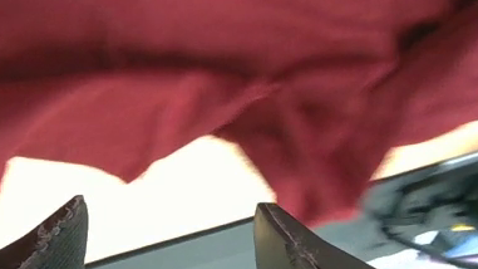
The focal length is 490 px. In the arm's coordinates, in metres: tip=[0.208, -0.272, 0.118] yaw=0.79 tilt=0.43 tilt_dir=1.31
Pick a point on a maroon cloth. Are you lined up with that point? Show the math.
Maroon cloth: pixel (319, 5)
Spot straight below the gripper: (91, 58)
Error right in the image ≈ 0.119 m
Error up in the image ≈ 0.009 m
Image right, in the arm's axes = (cos(yaw), sin(yaw)) = (cos(0.79), sin(0.79)) = (0.704, 0.710)
Image up, in the arm's axes = (-sin(yaw), cos(yaw)) = (-0.710, 0.704)
Move = error right × image right + error up × image up = 0.119 × (0.704, 0.710) + 0.009 × (-0.710, 0.704) = (0.077, 0.091) m
Target = tip + move = (0.208, -0.272) + (0.077, 0.091) = (0.285, -0.181) m
Length of the move = √(0.077² + 0.091²) = 0.119 m
Lined up (within 0.02 m)? 0.119 ≥ 0.02, so no
